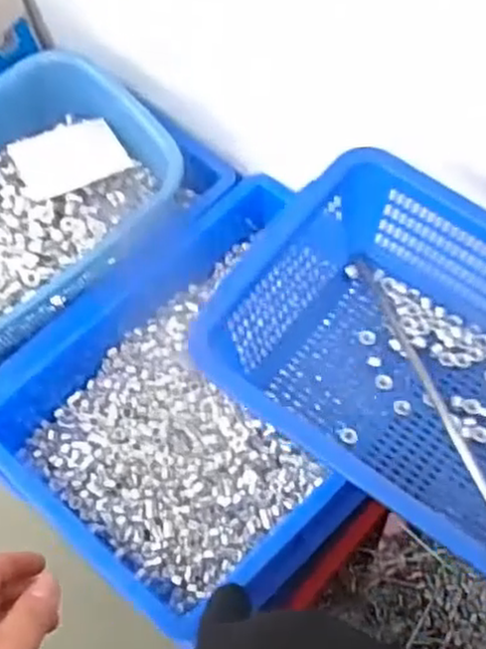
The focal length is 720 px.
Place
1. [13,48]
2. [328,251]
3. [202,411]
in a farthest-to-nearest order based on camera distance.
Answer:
[13,48] > [202,411] > [328,251]

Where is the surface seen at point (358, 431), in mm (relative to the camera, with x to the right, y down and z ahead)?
(93, 87, 571)

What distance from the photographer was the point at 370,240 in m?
0.63

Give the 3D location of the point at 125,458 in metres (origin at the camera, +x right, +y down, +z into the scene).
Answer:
(-0.113, 0.131, 0.690)

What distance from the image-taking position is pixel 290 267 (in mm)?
577

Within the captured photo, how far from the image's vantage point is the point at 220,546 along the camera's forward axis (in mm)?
639

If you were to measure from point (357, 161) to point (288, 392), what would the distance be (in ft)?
0.61

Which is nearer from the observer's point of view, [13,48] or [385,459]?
[385,459]

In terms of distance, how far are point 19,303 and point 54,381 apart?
3.34 inches

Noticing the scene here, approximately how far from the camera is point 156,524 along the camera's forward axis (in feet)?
2.14

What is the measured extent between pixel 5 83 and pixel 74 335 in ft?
0.96

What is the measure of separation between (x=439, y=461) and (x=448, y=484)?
2.1 centimetres

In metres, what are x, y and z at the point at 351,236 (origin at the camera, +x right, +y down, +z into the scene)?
(0.092, -0.070, 0.629)

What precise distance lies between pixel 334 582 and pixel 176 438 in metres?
0.26

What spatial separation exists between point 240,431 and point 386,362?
16.0cm

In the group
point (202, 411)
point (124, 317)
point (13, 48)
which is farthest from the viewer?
point (13, 48)

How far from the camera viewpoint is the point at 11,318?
0.76 meters

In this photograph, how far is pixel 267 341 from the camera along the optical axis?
0.59 meters

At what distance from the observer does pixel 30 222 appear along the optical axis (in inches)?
32.36

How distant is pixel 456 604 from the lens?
689 mm

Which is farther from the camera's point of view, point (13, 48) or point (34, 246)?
point (13, 48)

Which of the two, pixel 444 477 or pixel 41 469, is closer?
pixel 444 477

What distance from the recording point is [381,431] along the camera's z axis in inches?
22.56
